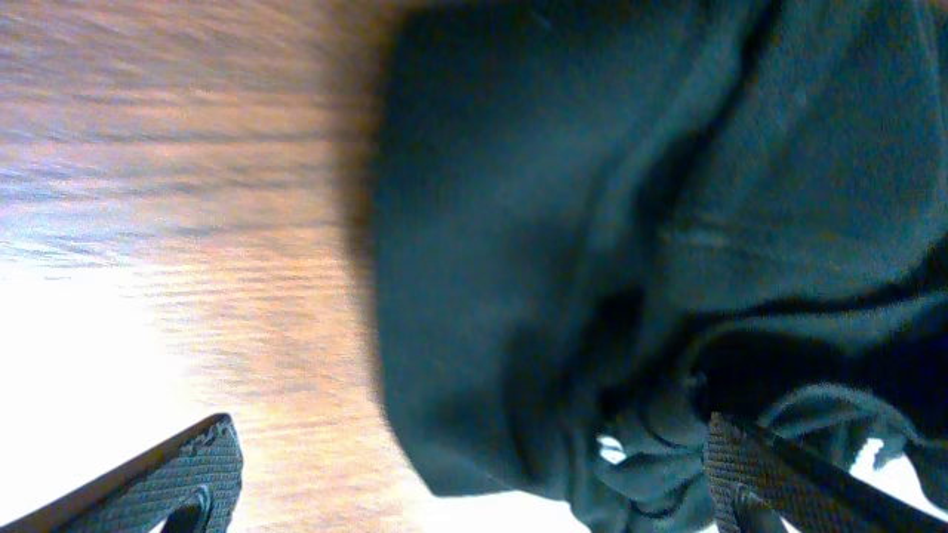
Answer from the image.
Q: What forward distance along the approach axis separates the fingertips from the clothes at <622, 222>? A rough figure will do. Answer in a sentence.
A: Counting only the direction the gripper points, the clothes at <622, 222> is ahead of the jaw tips by 5 centimeters.
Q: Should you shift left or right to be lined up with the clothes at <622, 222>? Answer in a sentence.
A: To bring the tool in line with the clothes at <622, 222>, nudge it right.
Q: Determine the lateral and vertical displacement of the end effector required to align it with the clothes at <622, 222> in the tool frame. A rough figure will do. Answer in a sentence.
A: Aligning the claw with the clothes at <622, 222> in the end effector's frame takes 4 centimeters to the right and 3 centimeters up.
